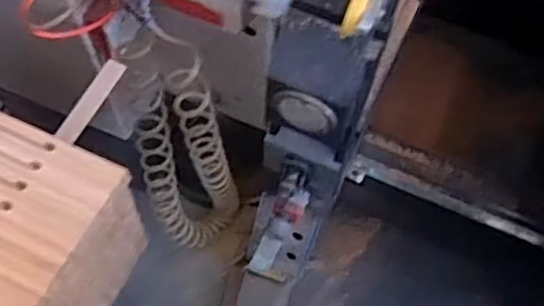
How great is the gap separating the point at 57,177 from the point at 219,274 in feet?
3.034

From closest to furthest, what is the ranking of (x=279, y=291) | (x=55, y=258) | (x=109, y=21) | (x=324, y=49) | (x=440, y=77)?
(x=55, y=258) < (x=324, y=49) < (x=109, y=21) < (x=279, y=291) < (x=440, y=77)

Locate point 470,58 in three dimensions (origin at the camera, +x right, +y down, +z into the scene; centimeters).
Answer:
(49.4, -23.6, 171.7)

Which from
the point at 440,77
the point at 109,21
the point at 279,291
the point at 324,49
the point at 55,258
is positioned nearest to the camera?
the point at 55,258

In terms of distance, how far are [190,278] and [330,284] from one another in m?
0.331

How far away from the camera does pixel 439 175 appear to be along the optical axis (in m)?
1.331

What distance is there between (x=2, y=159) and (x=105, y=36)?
1.271 feet

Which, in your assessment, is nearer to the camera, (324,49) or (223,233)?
(324,49)

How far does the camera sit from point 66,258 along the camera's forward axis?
60.1 centimetres

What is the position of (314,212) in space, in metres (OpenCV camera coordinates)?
(0.076, 0.108, 1.196)

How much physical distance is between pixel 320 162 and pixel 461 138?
84.6cm

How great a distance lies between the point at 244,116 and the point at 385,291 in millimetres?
567

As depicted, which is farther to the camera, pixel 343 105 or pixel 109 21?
pixel 109 21

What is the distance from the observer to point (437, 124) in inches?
68.98

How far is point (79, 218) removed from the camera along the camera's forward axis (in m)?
0.618

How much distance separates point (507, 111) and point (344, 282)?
612 mm

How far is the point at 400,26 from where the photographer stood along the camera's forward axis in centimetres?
123.1

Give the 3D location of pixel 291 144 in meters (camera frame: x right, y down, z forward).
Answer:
(0.028, -0.012, 0.996)

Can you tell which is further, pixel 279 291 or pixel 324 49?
pixel 279 291

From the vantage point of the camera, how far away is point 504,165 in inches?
68.75

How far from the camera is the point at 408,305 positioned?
1570mm

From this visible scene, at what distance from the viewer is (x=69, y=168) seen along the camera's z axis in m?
0.641

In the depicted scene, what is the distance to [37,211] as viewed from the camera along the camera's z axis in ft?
2.039
